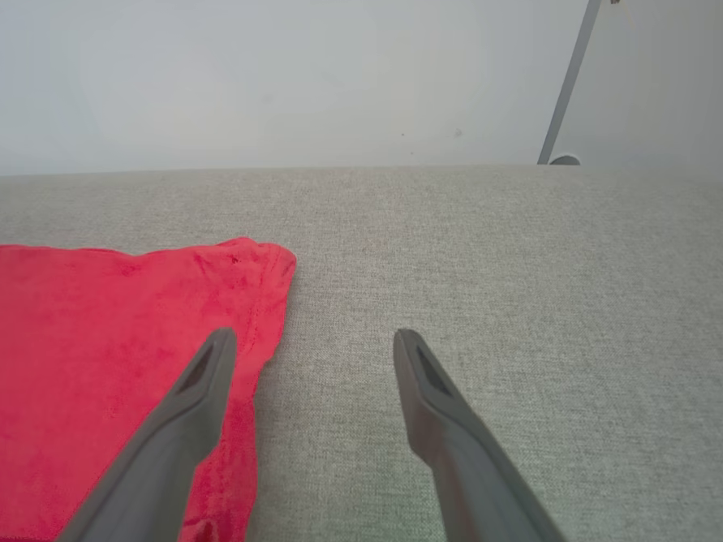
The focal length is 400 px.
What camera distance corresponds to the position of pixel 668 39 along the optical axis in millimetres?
482

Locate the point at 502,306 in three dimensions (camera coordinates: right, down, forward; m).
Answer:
(0.068, 0.018, 0.205)

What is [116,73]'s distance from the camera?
44.6cm

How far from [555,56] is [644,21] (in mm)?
120

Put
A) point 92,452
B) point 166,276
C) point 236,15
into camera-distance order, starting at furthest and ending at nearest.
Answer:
1. point 236,15
2. point 166,276
3. point 92,452

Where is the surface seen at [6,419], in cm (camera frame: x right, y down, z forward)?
(-14.5, 6.1, 14.1)

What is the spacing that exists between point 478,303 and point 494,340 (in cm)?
2.3

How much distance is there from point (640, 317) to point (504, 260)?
6.8 cm

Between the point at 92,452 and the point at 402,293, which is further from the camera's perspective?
the point at 402,293

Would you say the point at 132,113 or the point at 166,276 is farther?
the point at 132,113

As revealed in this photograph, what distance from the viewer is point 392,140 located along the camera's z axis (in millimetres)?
504

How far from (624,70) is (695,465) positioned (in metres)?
0.497

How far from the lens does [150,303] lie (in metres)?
0.191

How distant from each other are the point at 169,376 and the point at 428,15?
41.7 cm

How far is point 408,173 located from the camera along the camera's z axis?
32.0 centimetres

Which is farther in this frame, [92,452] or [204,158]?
[204,158]

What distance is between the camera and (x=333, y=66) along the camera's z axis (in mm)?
447

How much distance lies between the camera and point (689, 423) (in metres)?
0.164

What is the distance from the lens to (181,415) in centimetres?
7.2

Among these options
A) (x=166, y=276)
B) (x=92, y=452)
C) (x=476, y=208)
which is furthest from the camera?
(x=476, y=208)

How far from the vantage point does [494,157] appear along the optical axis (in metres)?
0.517

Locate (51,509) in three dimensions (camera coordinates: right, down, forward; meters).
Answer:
(-0.107, 0.083, 0.119)

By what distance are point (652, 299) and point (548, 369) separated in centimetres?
8.1
